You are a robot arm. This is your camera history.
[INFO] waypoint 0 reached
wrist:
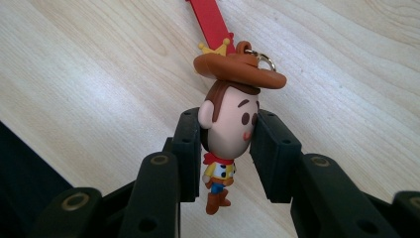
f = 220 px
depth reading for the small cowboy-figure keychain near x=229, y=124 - 9.2cm
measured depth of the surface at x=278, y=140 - 7.7cm
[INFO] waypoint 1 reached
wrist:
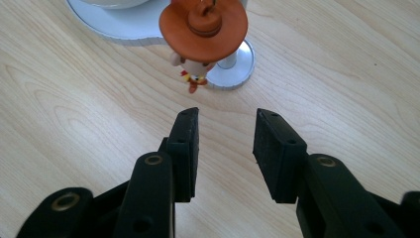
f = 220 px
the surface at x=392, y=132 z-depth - 22.0cm
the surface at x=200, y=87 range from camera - 23.1cm
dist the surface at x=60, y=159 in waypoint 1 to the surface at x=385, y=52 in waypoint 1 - 36.6cm
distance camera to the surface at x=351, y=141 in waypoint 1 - 22.1cm
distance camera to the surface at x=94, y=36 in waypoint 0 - 17.7cm
